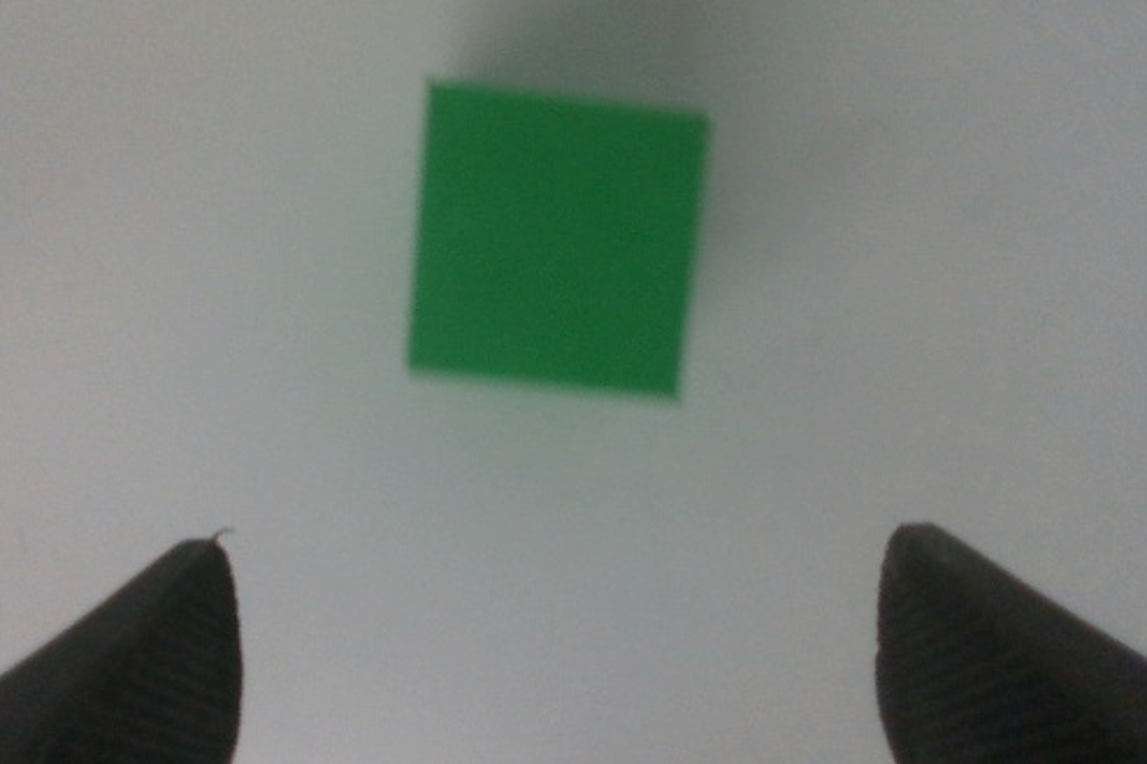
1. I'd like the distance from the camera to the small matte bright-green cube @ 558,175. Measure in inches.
Estimated at 7.0 in.
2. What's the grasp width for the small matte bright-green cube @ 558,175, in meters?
Somewhere near 0.047 m.
